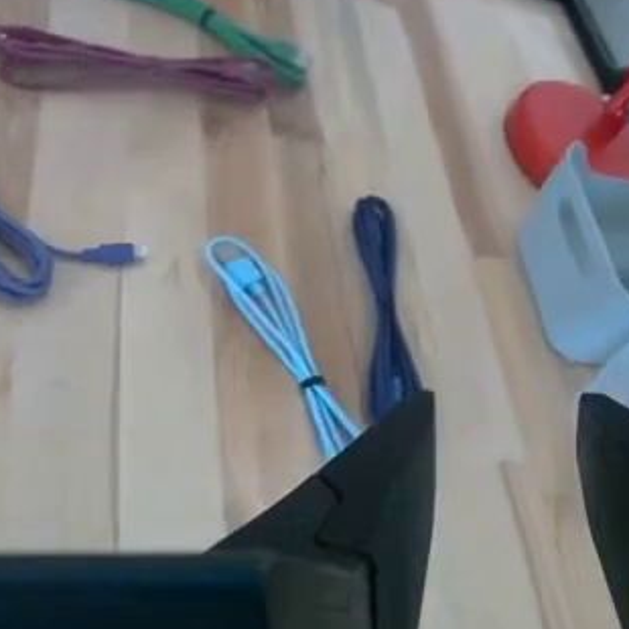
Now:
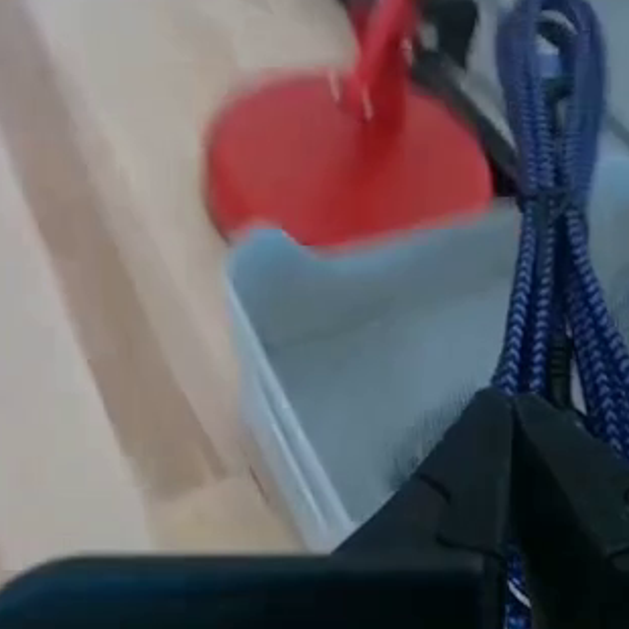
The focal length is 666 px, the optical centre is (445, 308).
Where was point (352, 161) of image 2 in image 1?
[591, 139]
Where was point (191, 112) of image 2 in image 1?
[500, 82]
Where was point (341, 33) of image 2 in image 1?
[582, 69]
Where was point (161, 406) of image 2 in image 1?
[477, 215]
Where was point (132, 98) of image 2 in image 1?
[472, 62]
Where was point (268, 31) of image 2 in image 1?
[543, 52]
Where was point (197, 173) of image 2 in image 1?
[501, 115]
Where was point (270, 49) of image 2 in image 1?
[543, 63]
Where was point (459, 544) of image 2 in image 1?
on the gripper
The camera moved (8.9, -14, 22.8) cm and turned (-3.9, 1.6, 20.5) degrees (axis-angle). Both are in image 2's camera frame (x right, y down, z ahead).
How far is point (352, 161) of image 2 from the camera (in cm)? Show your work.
Match in image 1: (591, 139)
Lens distortion: small
Corrected for the turn = (591, 139) rotated by (3.9, -1.6, -20.5) degrees = (497, 53)
Disparity in x = 497 - 352 = 145 px
Pixels from centre = 497 - 445 = 52 px
Depth = (focal length · move right - pixels from centre · move ahead) / disparity = (666 · 8.9 - 52 · 22.8) / 145 = (5927.4 - 1185.6) / 145 = 4741.8 / 145 = 32.7 cm
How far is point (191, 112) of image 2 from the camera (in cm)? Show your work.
Match in image 1: (500, 82)
Lens distortion: small
Corrected for the turn = (500, 82) rotated by (3.9, -1.6, -20.5) degrees = (390, 29)
Disparity in x = 390 - 191 = 199 px
Pixels from centre = 390 - 445 = -55 px
Depth = (focal length · move right - pixels from centre · move ahead) / disparity = (666 · 8.9 - (-55) · 22.8) / 199 = (5927.4 - (-1254)) / 199 = 7181.4 / 199 = 36.1 cm
